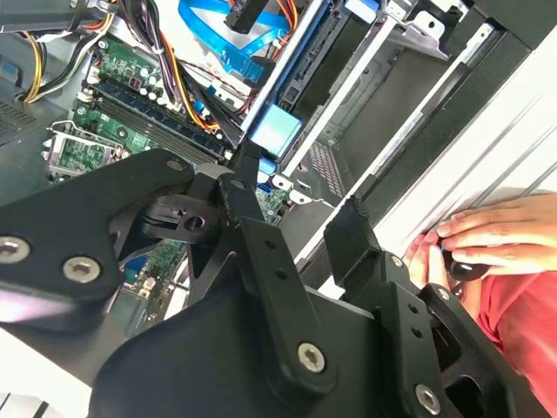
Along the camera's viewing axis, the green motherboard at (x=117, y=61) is 32.4 cm out.
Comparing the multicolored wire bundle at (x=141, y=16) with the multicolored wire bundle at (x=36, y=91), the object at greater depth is the multicolored wire bundle at (x=36, y=91).
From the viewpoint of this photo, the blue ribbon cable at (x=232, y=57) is 16.4 cm away.
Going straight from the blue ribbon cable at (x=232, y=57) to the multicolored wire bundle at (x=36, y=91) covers 26.1 cm.
